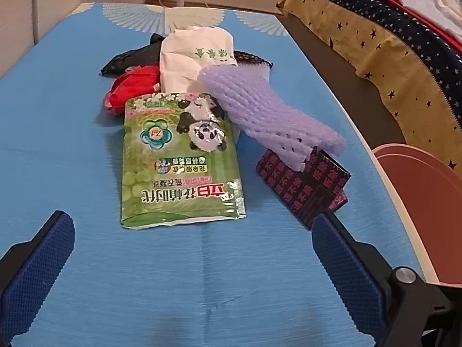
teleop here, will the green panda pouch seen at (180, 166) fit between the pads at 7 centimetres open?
No
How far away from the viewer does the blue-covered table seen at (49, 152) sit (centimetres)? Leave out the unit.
26.1
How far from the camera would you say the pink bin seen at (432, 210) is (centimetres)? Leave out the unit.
36.8
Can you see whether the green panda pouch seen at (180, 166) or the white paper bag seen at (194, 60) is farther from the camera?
white paper bag
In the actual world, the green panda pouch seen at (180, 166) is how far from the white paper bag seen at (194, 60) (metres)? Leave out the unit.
0.121
